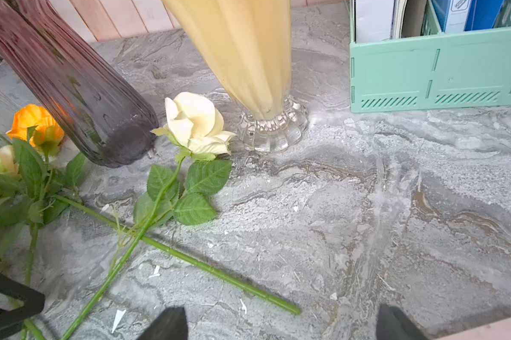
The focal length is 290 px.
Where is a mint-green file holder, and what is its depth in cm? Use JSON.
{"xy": [409, 68], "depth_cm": 29.7}
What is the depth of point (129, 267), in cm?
30.5
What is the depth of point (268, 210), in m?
0.31
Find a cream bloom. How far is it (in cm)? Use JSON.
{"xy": [193, 117], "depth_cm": 32.8}
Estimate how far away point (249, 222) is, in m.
0.30
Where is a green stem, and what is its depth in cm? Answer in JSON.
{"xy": [84, 208], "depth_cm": 35.8}
